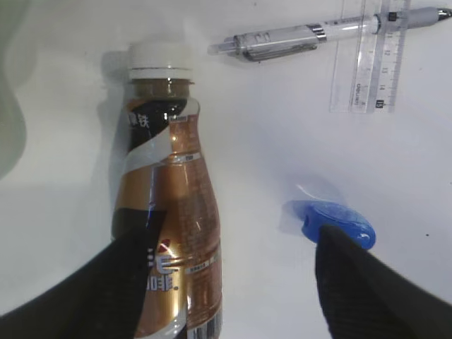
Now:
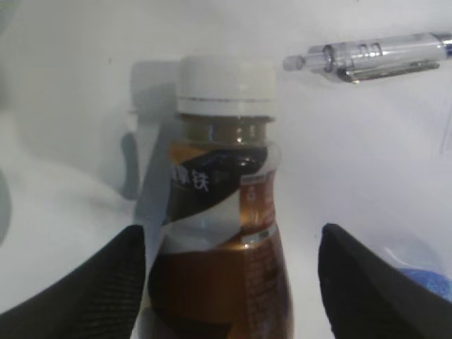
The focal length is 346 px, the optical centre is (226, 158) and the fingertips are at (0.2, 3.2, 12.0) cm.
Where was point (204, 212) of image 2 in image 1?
[147, 142]
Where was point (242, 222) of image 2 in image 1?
[171, 148]
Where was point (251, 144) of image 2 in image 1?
[178, 97]
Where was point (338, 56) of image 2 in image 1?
[241, 43]
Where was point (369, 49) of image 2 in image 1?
[262, 37]
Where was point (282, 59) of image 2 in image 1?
[206, 47]
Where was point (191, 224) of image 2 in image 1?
[140, 151]
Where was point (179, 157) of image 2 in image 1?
[130, 106]
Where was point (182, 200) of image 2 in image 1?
[134, 136]
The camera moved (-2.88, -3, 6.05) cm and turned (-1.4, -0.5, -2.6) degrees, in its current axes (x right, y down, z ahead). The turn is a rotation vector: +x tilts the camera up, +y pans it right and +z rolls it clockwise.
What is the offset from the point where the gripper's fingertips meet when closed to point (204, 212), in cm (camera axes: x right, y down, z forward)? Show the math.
Same point in image 1: (147, 142)
Lens distortion: small
Without the rotation = (147, 142) rotated by (1.4, 0.5, 2.6) degrees = (151, 130)
Shift in y = 130 - 212 = -82 px
Pixels from centre = 130 - 158 = -28 px
Depth = (focal length * move down - pixels from centre * move ahead) / shift = (346 * (-3) - (-28) * 6.05) / (-82) = (-1038 - (-169.4)) / (-82) = -868.6 / (-82) = 10.6 cm
Right of the camera = (x - centre x) * depth / focal length = (204 - 226) * 10.6 / 346 = -0.7 cm
Down from the camera = (y - centre y) * depth / focal length = (212 - 158) * 10.6 / 346 = 1.7 cm
From the fingertips = (right, down, depth) - fingertips = (-0.7, 1.7, 10.6) - (0.2, 3.2, 12.0) = (-0.9, -1.5, -1.4) cm
Would closing now pinch that exact spot? no
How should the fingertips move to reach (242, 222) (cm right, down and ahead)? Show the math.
Same point in image 1: (171, 148)
Lens distortion: small
Without the rotation = (171, 148) rotated by (1.4, 0.5, 2.6) degrees = (175, 137)
Shift in y = 137 - 222 = -85 px
Pixels from centre = 137 - 158 = -21 px
Depth = (focal length * move down - pixels from centre * move ahead) / shift = (346 * (-3) - (-21) * 6.05) / (-85) = (-1038 - (-127.05)) / (-85) = -910.95 / (-85) = 10.7 cm
Right of the camera = (x - centre x) * depth / focal length = (242 - 226) * 10.7 / 346 = 0.5 cm
Down from the camera = (y - centre y) * depth / focal length = (222 - 158) * 10.7 / 346 = 2.0 cm
From the fingertips = (right, down, depth) - fingertips = (0.5, 2.0, 10.7) - (0.2, 3.2, 12.0) = (0.3, -1.2, -1.3) cm
Would closing now pinch that exact spot? maybe
